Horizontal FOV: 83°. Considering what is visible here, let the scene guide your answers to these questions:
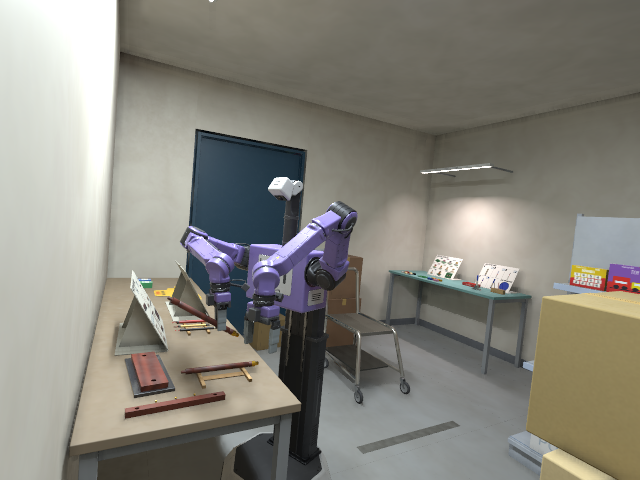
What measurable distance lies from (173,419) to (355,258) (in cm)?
303.1

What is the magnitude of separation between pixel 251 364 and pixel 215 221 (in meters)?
2.64

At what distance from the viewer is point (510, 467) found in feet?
7.08

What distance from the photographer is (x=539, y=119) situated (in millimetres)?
3810

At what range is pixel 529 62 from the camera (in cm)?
272.8

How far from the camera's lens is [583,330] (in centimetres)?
74.7

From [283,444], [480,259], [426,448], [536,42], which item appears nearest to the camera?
[283,444]

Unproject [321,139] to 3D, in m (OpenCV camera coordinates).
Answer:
(0.018, -1.180, 4.227)

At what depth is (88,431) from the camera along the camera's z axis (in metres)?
0.93

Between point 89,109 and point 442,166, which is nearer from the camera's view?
point 89,109

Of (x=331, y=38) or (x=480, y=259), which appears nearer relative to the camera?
(x=331, y=38)

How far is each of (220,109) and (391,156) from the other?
7.361 ft

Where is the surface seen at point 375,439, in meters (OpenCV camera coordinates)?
(0.357, 1.283, 2.316)

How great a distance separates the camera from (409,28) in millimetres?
2410

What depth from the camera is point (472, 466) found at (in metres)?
2.13

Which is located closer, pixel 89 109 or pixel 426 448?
pixel 89 109

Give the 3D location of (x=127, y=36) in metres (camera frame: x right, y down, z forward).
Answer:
(-1.548, -1.636, 2.895)

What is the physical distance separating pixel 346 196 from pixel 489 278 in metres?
1.90

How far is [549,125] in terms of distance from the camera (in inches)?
146.32

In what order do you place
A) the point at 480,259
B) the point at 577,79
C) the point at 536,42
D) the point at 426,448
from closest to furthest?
1. the point at 426,448
2. the point at 536,42
3. the point at 577,79
4. the point at 480,259

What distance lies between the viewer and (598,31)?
2.25 metres

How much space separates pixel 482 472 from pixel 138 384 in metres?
1.99

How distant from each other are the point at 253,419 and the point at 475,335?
3.92 metres
